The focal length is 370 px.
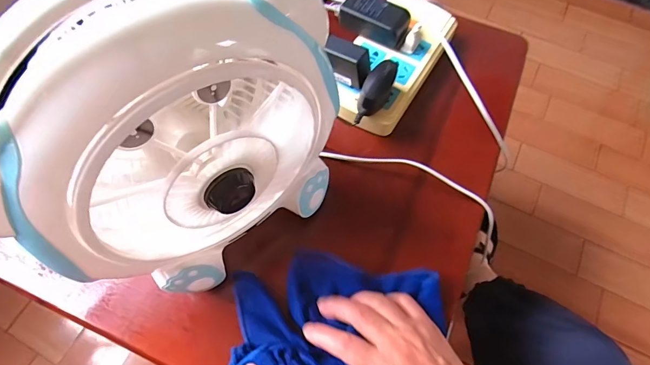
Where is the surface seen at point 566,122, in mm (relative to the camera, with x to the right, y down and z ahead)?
(698, -174, 1041)

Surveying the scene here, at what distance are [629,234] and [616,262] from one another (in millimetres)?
91

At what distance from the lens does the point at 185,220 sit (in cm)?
27.3

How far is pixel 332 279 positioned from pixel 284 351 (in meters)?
0.084

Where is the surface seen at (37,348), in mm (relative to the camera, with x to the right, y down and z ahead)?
(-617, 357, 804)

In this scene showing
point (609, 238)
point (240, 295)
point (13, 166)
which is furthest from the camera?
point (609, 238)

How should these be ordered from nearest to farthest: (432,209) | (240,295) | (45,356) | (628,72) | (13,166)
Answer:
(13,166) → (240,295) → (432,209) → (45,356) → (628,72)

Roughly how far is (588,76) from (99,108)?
1390 millimetres

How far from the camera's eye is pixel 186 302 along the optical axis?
1.253 feet

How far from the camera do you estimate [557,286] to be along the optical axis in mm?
869

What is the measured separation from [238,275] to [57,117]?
0.788 ft

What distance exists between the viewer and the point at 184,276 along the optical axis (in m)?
0.335

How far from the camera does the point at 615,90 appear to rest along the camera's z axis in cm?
111.2

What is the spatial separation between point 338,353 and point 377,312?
49 millimetres

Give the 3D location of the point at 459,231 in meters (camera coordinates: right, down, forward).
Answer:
(0.150, 0.054, 0.406)

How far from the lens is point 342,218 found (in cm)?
44.9

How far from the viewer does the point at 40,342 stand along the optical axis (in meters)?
0.811

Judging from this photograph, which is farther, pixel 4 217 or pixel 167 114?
pixel 167 114

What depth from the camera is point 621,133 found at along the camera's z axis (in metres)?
1.022

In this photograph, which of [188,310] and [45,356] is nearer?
[188,310]

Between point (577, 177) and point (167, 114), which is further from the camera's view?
point (577, 177)

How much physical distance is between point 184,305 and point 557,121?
109.4 cm

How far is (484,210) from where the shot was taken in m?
0.420
